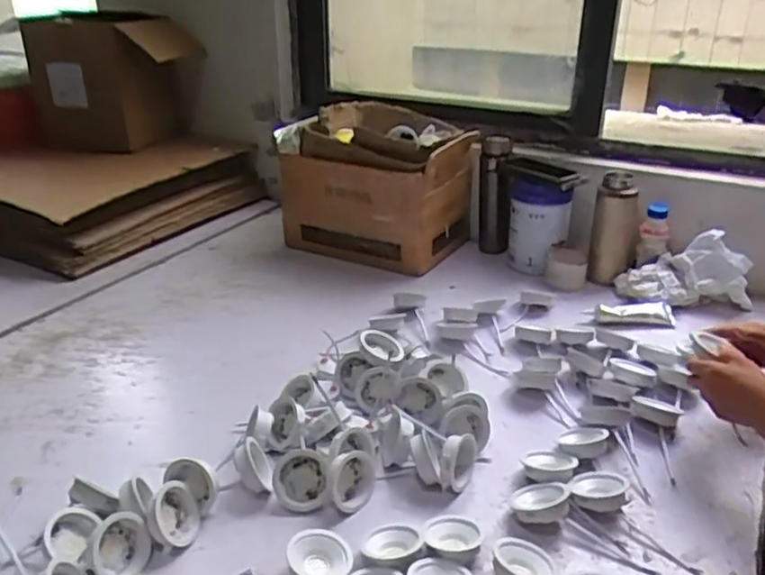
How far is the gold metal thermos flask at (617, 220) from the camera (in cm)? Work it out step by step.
Opposite edges: (623, 171), (608, 285)
Physical size ~ 23.5 cm
Size in pixels = sqrt((623 - 608)**2 + (285 - 171)**2) = 115 px
Focal length ~ 680 px
Depth = focal length * physical size / size in pixels = 680 * 23.5 / 115 = 139.0 cm
